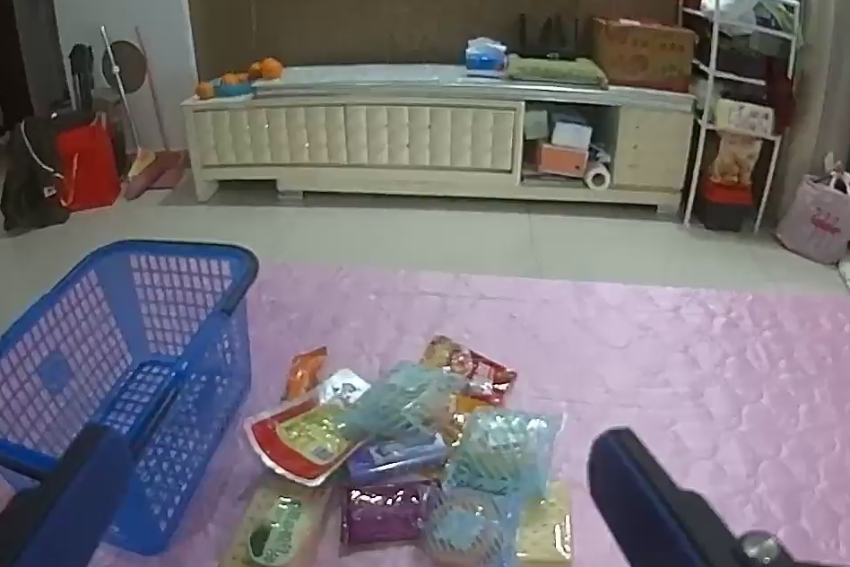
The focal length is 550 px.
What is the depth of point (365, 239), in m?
1.541
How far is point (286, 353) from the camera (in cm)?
51.4
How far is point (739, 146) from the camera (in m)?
1.362
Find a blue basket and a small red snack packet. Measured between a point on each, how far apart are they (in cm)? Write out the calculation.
Blue basket: pixel (139, 344), depth ~ 49.4 cm
Small red snack packet: pixel (488, 380), depth ~ 45.6 cm
Offset in the image plane ~ 32.1 cm
Depth offset = 49.4 - 45.6 = 3.8 cm
Total distance = sqrt(offset in the image plane**2 + depth offset**2) = sqrt(32.1**2 + 3.8**2) = 32.3 cm
